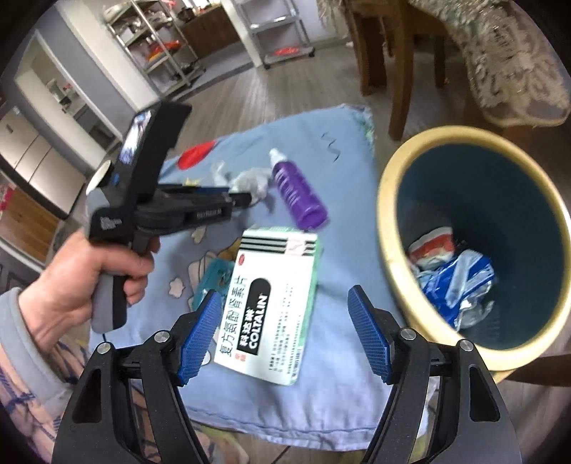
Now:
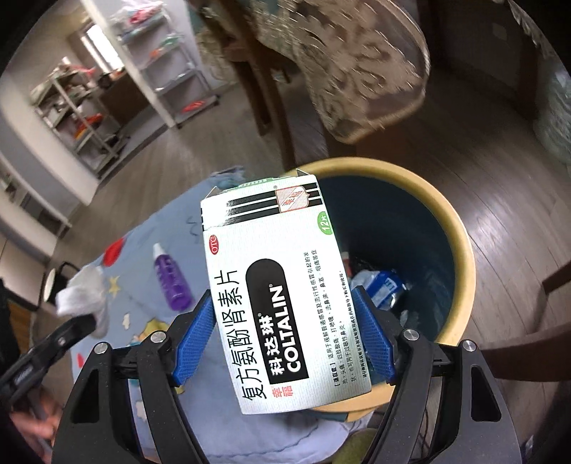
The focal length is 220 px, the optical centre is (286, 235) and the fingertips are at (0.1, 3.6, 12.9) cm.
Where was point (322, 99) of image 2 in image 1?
[492, 79]
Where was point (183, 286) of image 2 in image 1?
[319, 200]
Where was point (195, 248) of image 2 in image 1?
[336, 165]
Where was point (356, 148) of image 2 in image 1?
[503, 131]
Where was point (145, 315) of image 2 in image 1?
[235, 229]
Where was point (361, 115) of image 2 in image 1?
[522, 108]
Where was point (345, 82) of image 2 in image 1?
[521, 77]
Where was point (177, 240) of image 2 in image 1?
[304, 151]
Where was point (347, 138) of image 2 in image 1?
[500, 121]
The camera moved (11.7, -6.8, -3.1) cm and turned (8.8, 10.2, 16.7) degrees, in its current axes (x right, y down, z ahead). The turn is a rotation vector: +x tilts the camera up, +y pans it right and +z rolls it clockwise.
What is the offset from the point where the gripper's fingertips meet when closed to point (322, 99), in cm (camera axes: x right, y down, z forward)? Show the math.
Same point in image 1: (492, 79)
Lens distortion: too large to triangulate
Depth ~ 21.3 cm
Right of the camera ~ 4.1 cm
Down from the camera ~ -15.6 cm
Offset = (right, down, depth) - fingertips = (4.1, -15.6, 21.3) - (0.1, 3.6, 12.9) = (4.0, -19.2, 8.4) cm
If I closed now, would that point be between the fingertips? no
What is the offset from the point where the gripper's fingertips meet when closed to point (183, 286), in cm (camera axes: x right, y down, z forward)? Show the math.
Same point in image 1: (319, 200)
Lens distortion: too large to triangulate
Depth ~ 24.9 cm
Right of the camera ~ -12.8 cm
Down from the camera ~ 6.4 cm
Offset = (right, down, depth) - fingertips = (-12.8, 6.4, 24.9) - (0.1, 3.6, 12.9) = (-12.9, 2.8, 12.0) cm
If I closed now, would that point be between the fingertips? no
